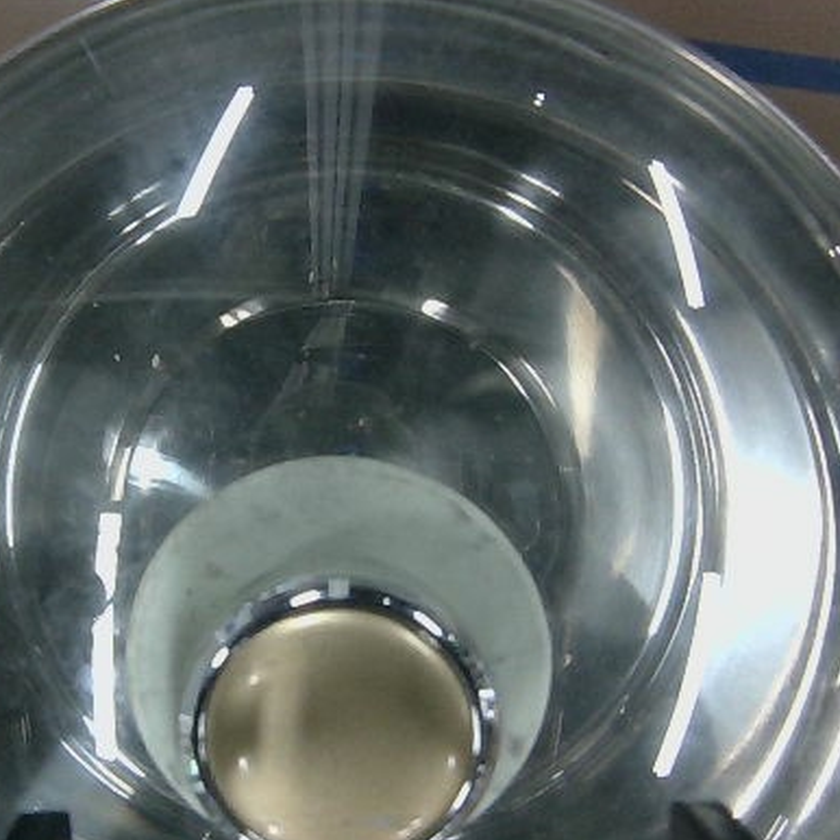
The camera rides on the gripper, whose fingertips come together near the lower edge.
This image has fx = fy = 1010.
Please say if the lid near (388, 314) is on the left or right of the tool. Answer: Should be right.
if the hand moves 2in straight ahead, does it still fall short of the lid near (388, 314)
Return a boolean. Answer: true
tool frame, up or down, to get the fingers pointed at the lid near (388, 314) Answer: It's up in the gripper's frame.
